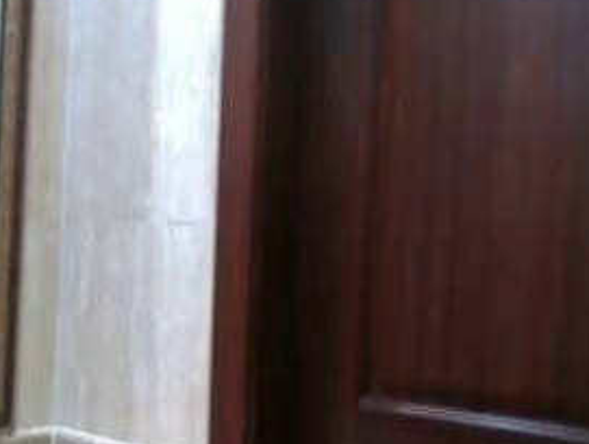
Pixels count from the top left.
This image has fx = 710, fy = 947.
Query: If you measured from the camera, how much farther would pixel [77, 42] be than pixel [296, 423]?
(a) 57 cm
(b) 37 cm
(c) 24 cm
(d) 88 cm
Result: (c) 24 cm
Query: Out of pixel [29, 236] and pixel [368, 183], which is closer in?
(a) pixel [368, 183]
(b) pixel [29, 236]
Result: (a) pixel [368, 183]
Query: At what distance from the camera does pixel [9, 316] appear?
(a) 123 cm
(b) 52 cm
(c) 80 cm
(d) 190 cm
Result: (a) 123 cm
